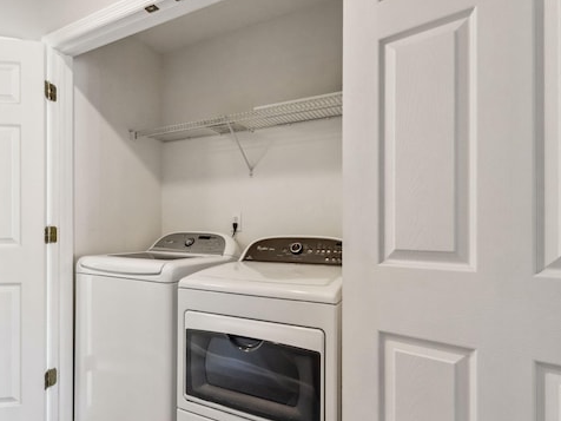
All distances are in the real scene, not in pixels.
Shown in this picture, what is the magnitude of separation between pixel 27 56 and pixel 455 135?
2021 mm

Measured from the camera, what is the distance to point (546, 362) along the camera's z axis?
32.4 inches

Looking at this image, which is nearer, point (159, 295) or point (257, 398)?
point (257, 398)

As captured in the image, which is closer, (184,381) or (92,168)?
(184,381)

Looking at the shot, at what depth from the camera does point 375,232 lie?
105 centimetres

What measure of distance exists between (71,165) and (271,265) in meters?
1.22

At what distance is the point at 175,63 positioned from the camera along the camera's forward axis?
267cm

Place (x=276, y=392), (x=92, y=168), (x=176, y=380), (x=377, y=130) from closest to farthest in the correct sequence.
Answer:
1. (x=377, y=130)
2. (x=276, y=392)
3. (x=176, y=380)
4. (x=92, y=168)

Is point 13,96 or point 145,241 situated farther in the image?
point 145,241

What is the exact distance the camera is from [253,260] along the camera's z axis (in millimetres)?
2053

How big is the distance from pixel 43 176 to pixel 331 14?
5.98 feet

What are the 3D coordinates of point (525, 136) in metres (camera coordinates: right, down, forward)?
(0.53, -0.16, 0.86)

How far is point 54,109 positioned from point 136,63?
30.5 inches

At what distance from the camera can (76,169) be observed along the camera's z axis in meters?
1.97

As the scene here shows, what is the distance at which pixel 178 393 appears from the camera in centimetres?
153

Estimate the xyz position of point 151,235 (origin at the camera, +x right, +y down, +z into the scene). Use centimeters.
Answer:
(-92, 18, 253)

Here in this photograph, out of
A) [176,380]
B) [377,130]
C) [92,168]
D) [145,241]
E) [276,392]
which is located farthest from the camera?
[145,241]

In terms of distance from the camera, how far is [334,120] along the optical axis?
2.13 metres

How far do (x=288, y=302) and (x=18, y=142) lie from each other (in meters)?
1.61

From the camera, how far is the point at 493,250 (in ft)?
2.91

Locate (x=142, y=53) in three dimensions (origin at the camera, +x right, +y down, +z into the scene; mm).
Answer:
(-967, -1087, 2518)

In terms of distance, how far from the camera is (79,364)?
6.14 ft

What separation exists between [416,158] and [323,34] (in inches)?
58.5
